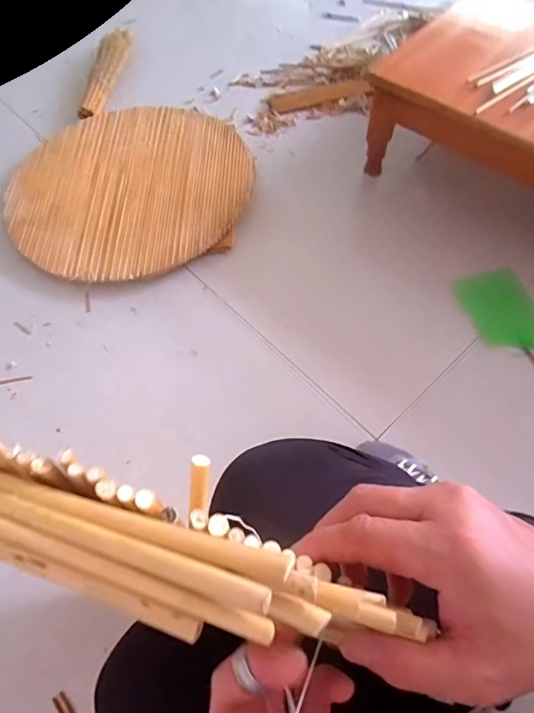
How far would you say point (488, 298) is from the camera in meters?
0.848

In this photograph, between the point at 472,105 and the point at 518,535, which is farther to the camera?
the point at 472,105

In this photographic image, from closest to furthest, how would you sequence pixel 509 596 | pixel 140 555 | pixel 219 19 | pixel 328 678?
pixel 140 555 < pixel 509 596 < pixel 328 678 < pixel 219 19

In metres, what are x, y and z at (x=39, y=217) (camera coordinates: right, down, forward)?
(-0.502, -0.306, 1.009)

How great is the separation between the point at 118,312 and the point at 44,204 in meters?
0.334

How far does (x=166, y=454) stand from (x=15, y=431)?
0.283m

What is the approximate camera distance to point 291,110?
3.947ft

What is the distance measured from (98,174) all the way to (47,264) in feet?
0.915

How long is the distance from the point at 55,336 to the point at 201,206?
1.375 ft

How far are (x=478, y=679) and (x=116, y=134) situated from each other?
1.279 meters

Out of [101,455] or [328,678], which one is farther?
[101,455]

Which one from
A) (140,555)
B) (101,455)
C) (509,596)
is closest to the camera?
(140,555)

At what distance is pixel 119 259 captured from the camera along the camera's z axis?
961 millimetres

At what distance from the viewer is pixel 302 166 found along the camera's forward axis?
113.0 cm

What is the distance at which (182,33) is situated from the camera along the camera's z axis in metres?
1.440

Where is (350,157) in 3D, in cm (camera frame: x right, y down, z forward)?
(20.4, -48.5, 111.6)

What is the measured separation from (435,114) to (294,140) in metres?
0.407

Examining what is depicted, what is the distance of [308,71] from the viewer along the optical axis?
124.7 cm

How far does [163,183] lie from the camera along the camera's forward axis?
1070mm

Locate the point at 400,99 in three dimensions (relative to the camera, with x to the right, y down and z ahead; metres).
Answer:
(0.253, -0.488, 0.866)

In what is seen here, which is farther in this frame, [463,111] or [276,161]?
[276,161]

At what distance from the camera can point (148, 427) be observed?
792 mm

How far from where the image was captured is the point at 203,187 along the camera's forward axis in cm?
105.1
